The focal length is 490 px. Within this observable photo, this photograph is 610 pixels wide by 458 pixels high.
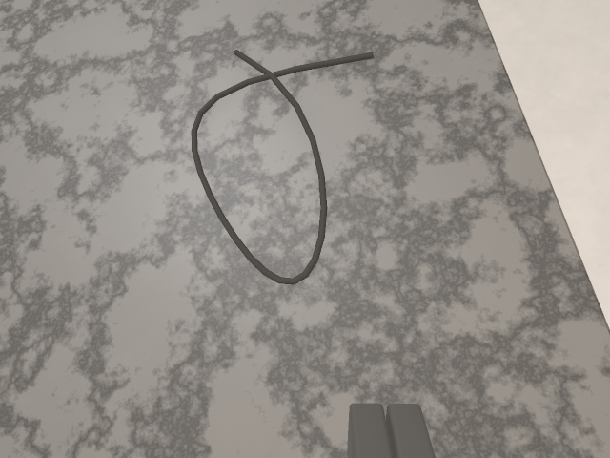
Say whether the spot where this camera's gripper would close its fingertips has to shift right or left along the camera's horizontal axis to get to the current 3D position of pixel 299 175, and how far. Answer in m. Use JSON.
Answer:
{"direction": "left", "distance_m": 0.025}

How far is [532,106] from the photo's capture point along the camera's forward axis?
41.48 inches

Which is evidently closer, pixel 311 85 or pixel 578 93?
pixel 311 85

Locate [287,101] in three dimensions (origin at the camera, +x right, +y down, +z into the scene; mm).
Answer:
(-14, -103, 401)

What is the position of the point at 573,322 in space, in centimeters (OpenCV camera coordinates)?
(16.3, 5.6, 30.1)

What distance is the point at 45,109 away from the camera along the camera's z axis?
1.486 ft

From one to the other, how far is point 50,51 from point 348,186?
1.089 ft

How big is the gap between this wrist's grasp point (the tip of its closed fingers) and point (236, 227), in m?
0.25

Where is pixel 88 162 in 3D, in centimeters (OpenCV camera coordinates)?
(-18.4, -5.6, 42.1)

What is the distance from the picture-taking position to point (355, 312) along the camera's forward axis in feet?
1.08

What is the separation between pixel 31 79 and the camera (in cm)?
47.0

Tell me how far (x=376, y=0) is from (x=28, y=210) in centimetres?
34.3

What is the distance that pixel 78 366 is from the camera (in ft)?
1.17

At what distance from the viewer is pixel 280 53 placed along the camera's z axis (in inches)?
16.54

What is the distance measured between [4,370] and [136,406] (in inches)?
4.48

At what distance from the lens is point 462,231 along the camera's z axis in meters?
0.33

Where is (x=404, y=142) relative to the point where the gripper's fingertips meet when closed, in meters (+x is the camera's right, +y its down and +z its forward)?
(0.052, -0.119, 0.231)

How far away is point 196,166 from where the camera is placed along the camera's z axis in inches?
15.40

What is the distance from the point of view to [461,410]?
0.971 feet

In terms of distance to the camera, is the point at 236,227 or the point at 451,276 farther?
the point at 236,227

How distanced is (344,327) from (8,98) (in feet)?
1.27

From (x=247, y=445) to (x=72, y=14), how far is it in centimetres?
43.7

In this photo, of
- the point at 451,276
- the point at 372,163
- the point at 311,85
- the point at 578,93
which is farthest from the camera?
the point at 578,93

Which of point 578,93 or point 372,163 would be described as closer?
point 372,163

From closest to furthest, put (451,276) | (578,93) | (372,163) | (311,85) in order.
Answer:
(451,276)
(372,163)
(311,85)
(578,93)

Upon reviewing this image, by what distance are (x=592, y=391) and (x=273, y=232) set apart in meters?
0.22
